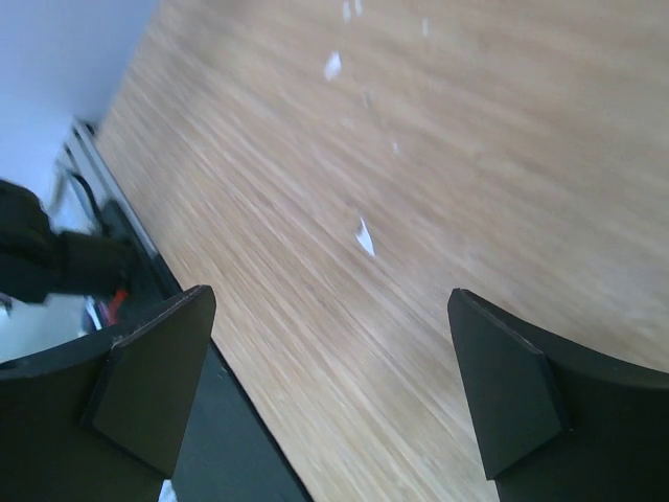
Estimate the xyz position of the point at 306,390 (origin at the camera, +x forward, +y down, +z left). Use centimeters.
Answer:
(25.8, 8.8, 1.8)

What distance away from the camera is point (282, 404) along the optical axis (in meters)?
0.27

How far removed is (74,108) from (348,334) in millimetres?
576

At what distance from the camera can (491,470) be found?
4.35 inches

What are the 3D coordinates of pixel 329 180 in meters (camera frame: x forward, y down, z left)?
(0.275, -0.047, 0.004)

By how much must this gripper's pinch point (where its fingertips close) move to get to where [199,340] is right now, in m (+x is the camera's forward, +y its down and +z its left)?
(-0.014, 0.012, 0.043)

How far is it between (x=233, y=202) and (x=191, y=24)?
0.23 metres

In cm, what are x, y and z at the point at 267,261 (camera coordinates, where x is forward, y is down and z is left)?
(29.9, 0.8, 5.0)

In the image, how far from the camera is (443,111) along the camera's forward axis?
0.23 meters

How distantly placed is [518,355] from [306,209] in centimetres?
20.6

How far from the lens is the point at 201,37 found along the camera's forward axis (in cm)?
41.6

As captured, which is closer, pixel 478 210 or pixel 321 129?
pixel 478 210

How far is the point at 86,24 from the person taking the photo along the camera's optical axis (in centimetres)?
53.9

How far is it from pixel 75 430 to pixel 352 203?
0.674ft

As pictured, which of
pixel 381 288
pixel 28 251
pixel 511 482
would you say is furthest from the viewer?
pixel 28 251

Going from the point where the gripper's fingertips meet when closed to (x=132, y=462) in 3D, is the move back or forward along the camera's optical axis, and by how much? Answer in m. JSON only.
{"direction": "back", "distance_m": 0.057}

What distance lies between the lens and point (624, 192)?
171mm

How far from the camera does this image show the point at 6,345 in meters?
0.60

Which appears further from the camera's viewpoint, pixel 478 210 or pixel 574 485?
pixel 478 210

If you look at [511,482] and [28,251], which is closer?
[511,482]

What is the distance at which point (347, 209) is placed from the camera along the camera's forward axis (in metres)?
0.26

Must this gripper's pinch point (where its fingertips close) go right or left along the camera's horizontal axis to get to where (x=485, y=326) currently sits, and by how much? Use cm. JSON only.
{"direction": "right", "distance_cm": 4.5}

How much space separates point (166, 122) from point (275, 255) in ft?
0.77

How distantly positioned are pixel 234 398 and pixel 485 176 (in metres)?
0.23

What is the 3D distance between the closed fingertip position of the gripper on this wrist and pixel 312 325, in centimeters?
11.9

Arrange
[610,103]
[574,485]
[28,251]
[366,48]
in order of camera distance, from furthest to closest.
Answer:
[28,251] → [366,48] → [610,103] → [574,485]

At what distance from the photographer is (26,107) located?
55.3cm
